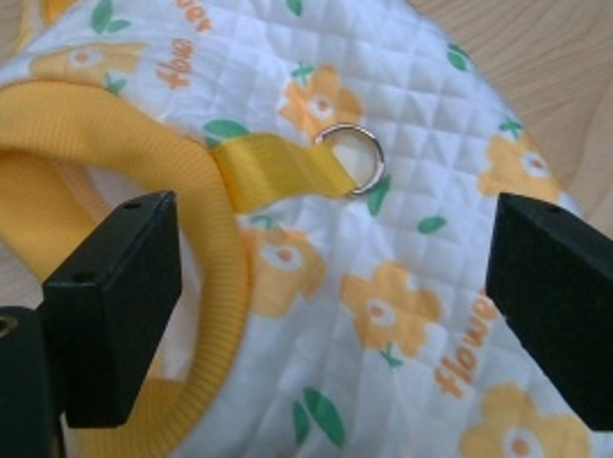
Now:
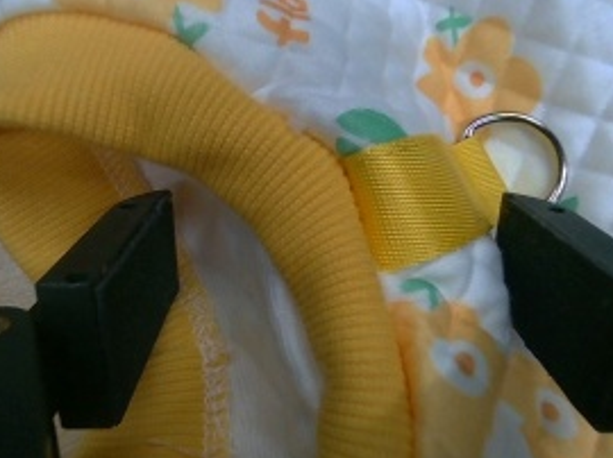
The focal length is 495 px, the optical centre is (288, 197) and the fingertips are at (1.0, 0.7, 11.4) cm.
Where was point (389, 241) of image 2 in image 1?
[243, 196]
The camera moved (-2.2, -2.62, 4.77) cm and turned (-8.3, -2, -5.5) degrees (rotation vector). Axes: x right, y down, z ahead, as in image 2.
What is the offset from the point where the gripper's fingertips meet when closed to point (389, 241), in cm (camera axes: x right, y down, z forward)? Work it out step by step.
In image 1: (243, 196)
Lens distortion: small
With the camera's turn undone = (243, 196) rotated by (8.3, 2, 5.5) degrees = (264, 120)
Disparity in x = 264 − 389 = -125 px
Pixels from centre = 264 − 288 = -24 px
Depth = (focal length × move right − pixels from centre × move ahead) / disparity = (495 × (-2.2) − (-24) × 4.77) / (-125) = (-1089 − (-114.48)) / (-125) = -974.52 / (-125) = 7.8 cm
Right of the camera = (x − centre x) × depth / focal length = (389 − 288) × 7.8 / 495 = 1.6 cm
Down from the camera = (y − centre y) × depth / focal length = (241 − 197) × 7.8 / 495 = 0.7 cm
Offset = (right, down, depth) − fingertips = (1.6, 0.7, 7.8) − (1.0, 0.7, 11.4) = (0.6, 0.0, -3.6) cm
Is that point where the fingertips would close? maybe
